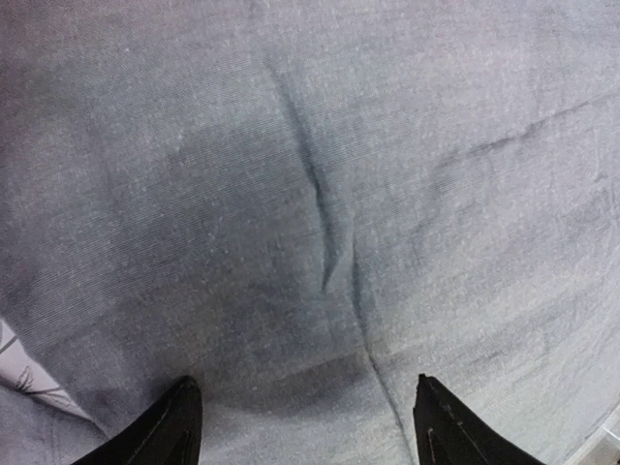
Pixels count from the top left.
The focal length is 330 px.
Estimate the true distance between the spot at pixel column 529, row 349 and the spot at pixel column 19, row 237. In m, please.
about 0.21 metres
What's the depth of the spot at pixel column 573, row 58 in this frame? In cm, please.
about 11 centimetres
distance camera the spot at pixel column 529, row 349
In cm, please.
about 13 centimetres
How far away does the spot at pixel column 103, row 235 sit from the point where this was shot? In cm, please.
about 8 centimetres
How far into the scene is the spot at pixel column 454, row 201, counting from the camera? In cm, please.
about 10 centimetres
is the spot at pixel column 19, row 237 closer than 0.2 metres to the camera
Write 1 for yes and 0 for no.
1
